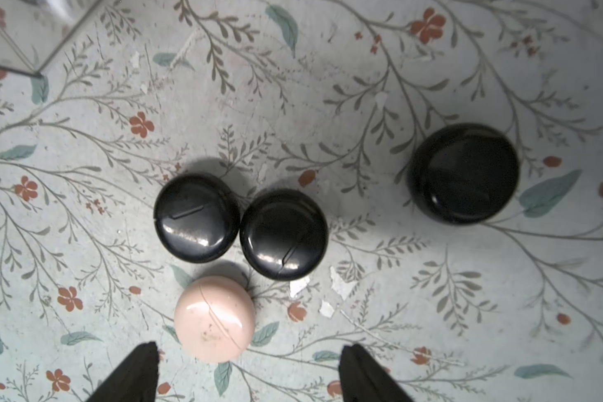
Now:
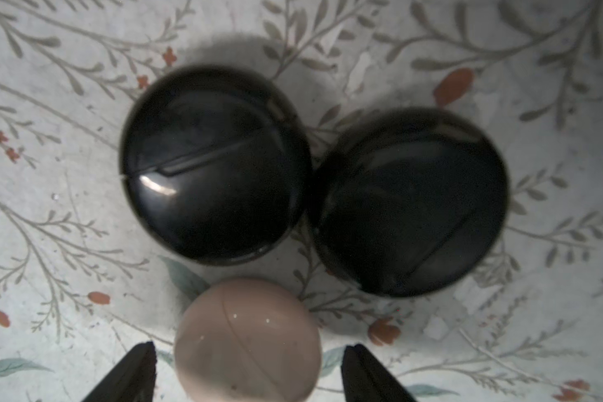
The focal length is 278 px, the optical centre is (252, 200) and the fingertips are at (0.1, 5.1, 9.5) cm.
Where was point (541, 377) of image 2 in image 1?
[399, 345]
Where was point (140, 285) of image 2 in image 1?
[158, 282]
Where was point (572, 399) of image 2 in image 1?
[423, 362]
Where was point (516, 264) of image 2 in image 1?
[361, 268]
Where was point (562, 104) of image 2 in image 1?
[359, 185]
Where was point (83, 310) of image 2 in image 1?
[125, 298]
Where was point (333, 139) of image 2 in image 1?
[252, 202]
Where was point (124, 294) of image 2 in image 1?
[149, 287]
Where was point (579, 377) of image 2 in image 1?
[423, 345]
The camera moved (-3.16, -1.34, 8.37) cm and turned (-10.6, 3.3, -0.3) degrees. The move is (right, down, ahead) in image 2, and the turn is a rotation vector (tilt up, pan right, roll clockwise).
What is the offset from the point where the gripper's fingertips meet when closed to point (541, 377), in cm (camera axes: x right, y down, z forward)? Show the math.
Same point in image 1: (399, 345)
Lens distortion: small
With the camera's turn undone = (399, 345) rotated by (10.6, -3.3, 0.3) degrees = (369, 282)
Disparity in x = 369 - 541 = -172 px
Pixels from centre = 369 - 252 = 117 px
Depth = (focal length * move right - pixels from centre * move ahead) / disparity = (278 * (-3.16) - 117 * 8.37) / (-172) = (-878.48 - 979.29) / (-172) = -1857.77 / (-172) = 10.8 cm
Right of the camera ≈ 11.3 cm
Down from the camera ≈ 6.4 cm
Offset = (right, down, depth) - fingertips = (11.3, 6.4, 10.8) - (0.1, 5.1, 9.5) = (11.2, 1.3, 1.3) cm
Between the fingers? no
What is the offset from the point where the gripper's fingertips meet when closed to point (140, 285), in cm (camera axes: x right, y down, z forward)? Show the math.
Same point in image 1: (158, 282)
Lens distortion: small, but non-square pixels can throw off triangulation
Depth ≈ 10.2 cm
Right of the camera ≈ -4.1 cm
Down from the camera ≈ 2.9 cm
Offset = (right, down, depth) - fingertips = (-4.1, 2.9, 10.2) - (0.1, 5.1, 9.5) = (-4.2, -2.2, 0.7) cm
Between the fingers? no
